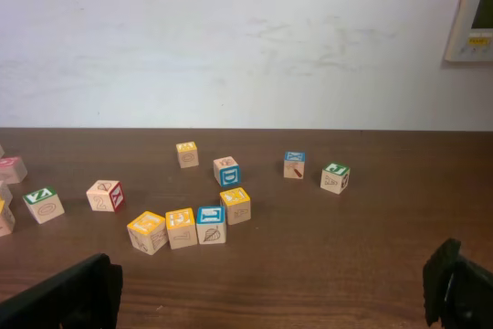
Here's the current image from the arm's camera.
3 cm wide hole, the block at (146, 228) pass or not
no
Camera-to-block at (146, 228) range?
I'd say 31.7 cm.
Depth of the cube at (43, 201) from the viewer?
About 36.5 cm from the camera.
